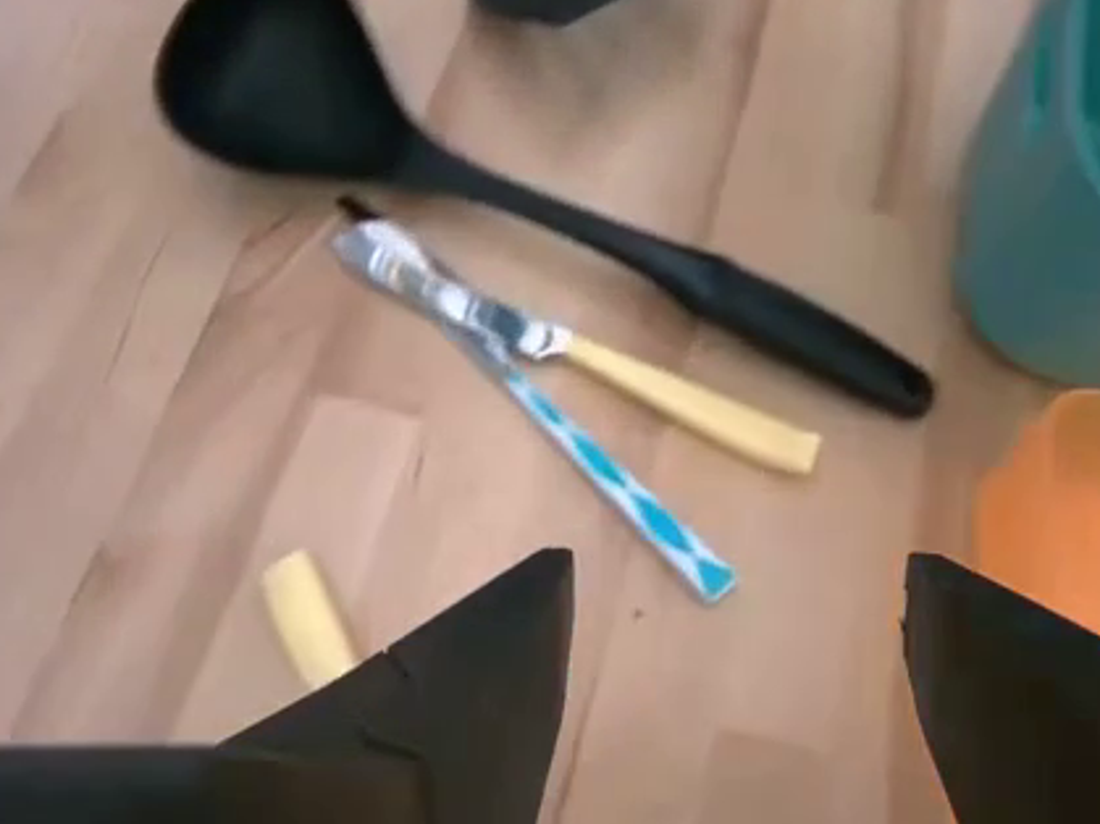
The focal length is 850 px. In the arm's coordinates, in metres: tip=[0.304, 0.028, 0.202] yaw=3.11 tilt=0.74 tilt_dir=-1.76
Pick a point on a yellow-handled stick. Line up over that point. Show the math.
Yellow-handled stick: at (676, 402)
Where the gripper would land: (615, 707)
Error right in the image ≈ 0.020 m
Error up in the image ≈ 0.117 m
Image right, in the arm's axes = (cos(yaw), sin(yaw)) = (cos(3.11), sin(3.11)) = (-1.000, 0.032)
Image up, in the arm's axes = (-sin(yaw), cos(yaw)) = (-0.032, -1.000)
Move = error right × image right + error up × image up = 0.020 × (-1.000, 0.032) + 0.117 × (-0.032, -1.000) = (-0.024, -0.116) m
New position = tip + move = (0.304, 0.028) + (-0.024, -0.116) = (0.280, -0.088) m
Distance to move = √((-0.024)² + (-0.116)²) = 0.118 m
Lined up before the move (within 0.02 m)? 0.118 ≥ 0.02, so no
